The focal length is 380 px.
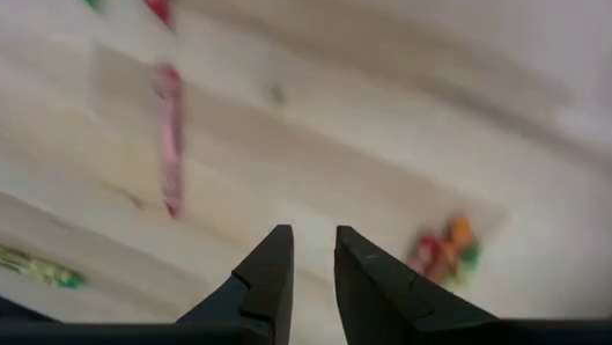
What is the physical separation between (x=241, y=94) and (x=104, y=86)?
0.074 metres

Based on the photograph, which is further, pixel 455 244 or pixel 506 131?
pixel 455 244

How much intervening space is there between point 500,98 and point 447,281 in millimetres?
103

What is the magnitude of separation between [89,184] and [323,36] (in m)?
0.170

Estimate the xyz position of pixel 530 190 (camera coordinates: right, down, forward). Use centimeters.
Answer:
(10.0, 0.8, 17.4)

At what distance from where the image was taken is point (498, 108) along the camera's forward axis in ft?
0.518

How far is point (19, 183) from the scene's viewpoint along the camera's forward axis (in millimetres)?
239

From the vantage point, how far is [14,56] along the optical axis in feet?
0.618

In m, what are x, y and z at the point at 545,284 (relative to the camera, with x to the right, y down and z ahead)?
(0.123, 0.058, 0.198)

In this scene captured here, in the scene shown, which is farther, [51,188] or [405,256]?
[51,188]

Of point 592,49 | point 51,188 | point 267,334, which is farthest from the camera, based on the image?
point 51,188

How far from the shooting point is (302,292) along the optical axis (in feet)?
0.781

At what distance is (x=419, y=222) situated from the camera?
19.4cm

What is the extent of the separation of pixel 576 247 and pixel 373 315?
0.521ft

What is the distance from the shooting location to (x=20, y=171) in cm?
23.2

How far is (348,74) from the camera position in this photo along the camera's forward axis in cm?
16.2

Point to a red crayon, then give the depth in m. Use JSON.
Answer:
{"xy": [168, 139], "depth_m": 0.197}

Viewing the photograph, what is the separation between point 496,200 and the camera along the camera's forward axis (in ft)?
0.589
